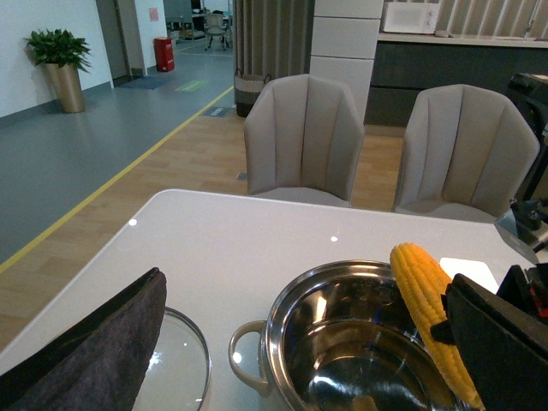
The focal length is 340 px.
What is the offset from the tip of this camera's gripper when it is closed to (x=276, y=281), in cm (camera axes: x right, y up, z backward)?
(-0.2, -10.5, -51.2)

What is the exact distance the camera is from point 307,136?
144.8cm

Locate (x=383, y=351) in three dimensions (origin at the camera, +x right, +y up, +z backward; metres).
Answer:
(0.136, -0.174, -0.421)

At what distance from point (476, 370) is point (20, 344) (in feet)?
1.964

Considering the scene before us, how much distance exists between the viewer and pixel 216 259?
0.662m

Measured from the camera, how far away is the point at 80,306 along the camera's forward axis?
21.73 inches

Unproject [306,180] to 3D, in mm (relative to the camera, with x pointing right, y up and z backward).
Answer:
(152, 137, -1539)

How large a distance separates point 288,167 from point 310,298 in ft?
3.796

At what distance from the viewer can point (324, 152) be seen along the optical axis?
143.7 centimetres

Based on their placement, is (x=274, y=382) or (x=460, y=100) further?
(x=460, y=100)

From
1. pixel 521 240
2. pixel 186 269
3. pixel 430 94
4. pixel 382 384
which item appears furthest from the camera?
pixel 430 94

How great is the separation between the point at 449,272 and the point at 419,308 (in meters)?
0.387

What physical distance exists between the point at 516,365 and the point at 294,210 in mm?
747

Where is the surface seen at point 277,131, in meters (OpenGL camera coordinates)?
(0.020, 0.333, -1.437)

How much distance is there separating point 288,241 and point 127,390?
64.3 cm

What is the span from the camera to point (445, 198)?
1.410 m

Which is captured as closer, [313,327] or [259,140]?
[313,327]

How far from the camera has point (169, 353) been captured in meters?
0.478

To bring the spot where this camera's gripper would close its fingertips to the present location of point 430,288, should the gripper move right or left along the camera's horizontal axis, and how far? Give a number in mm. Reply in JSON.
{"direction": "right", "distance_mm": 139}

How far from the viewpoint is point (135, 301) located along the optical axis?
0.082 meters

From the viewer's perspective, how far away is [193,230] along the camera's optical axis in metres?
0.742

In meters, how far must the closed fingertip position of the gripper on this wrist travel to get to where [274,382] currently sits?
0.239

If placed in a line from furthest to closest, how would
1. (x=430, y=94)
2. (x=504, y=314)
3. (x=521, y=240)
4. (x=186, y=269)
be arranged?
(x=430, y=94) > (x=186, y=269) > (x=521, y=240) > (x=504, y=314)

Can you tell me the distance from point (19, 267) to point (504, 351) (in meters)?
2.250

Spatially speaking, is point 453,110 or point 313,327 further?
point 453,110

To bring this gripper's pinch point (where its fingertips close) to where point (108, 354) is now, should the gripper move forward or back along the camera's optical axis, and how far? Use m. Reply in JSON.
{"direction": "back", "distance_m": 0.030}

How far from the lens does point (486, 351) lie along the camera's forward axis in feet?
0.273
